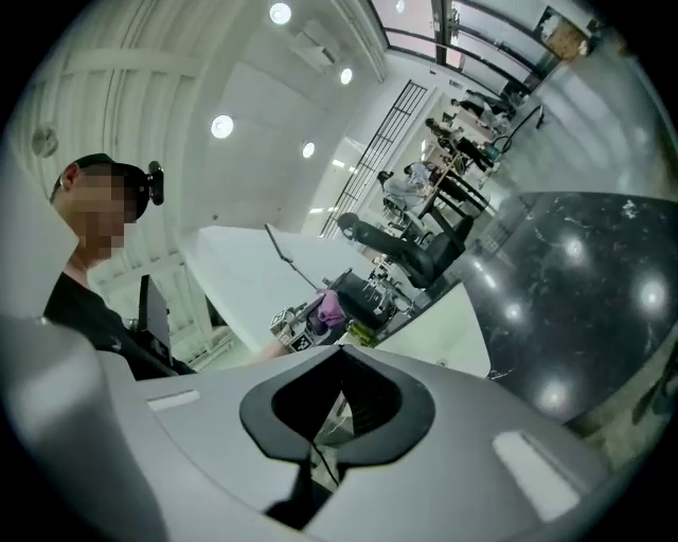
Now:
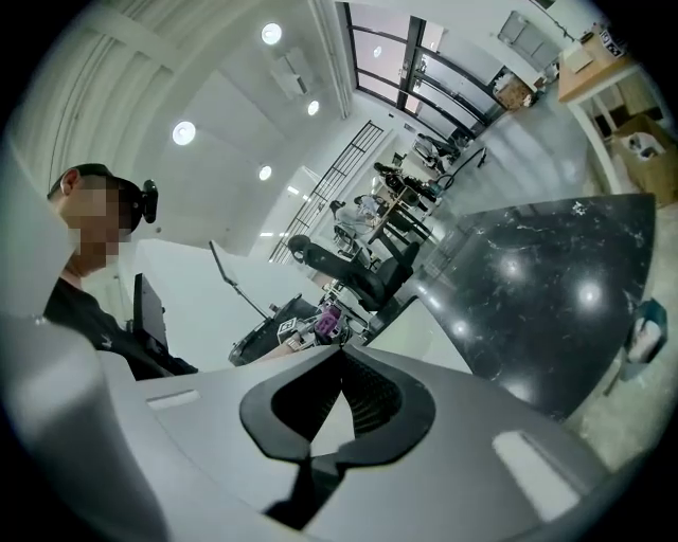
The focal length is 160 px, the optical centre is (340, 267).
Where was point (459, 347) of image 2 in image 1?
[487, 339]
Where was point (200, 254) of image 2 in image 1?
[257, 235]
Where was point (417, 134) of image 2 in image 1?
[466, 91]
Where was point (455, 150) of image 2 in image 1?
[509, 108]
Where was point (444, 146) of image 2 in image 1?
[497, 103]
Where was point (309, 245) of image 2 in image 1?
[358, 222]
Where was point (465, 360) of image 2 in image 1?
[489, 353]
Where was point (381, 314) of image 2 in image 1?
[428, 293]
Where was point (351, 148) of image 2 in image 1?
[394, 112]
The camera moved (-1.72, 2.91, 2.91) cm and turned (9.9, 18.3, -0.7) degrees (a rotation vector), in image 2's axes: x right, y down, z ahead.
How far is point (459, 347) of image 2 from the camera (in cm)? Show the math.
In image 1: (487, 339)
Lens distortion: too large to triangulate
Depth: about 18.6 cm
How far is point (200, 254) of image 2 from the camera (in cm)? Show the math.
In image 1: (257, 235)
Lens distortion: too large to triangulate
Depth: about 246.3 cm
